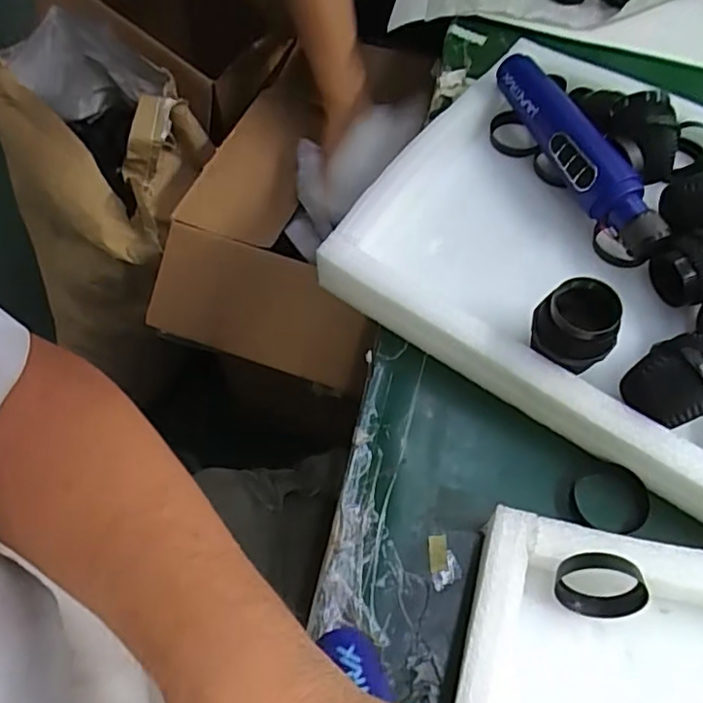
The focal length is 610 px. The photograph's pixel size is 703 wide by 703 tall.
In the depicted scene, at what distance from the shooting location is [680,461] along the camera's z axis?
0.341 m

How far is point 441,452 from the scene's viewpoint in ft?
1.282

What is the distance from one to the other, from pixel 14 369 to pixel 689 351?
1.170 feet

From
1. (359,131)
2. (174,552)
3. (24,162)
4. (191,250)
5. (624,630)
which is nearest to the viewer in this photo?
(174,552)

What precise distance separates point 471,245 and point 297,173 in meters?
0.379

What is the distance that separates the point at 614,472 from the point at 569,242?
0.594 feet

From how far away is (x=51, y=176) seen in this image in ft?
2.638

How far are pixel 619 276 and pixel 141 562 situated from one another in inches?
14.99

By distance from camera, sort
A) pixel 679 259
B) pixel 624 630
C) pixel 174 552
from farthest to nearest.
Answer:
pixel 679 259 → pixel 624 630 → pixel 174 552

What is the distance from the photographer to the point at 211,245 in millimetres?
744

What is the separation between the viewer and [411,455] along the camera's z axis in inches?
15.29

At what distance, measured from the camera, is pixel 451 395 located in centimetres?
41.6

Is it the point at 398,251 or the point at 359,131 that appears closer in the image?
the point at 398,251

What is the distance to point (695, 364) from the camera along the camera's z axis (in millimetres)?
350

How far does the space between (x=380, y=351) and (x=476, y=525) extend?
0.433 ft

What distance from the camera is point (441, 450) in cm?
39.2

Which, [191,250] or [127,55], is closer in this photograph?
[191,250]

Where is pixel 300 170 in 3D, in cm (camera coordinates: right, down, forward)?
(-6.3, -22.5, 75.4)

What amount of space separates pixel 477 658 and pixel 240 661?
0.477 ft

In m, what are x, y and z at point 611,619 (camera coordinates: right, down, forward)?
(0.137, 0.141, 0.320)

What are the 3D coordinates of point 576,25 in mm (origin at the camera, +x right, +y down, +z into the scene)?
(238, -346, 645)

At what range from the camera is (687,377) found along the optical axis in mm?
350

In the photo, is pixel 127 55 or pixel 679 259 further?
pixel 127 55
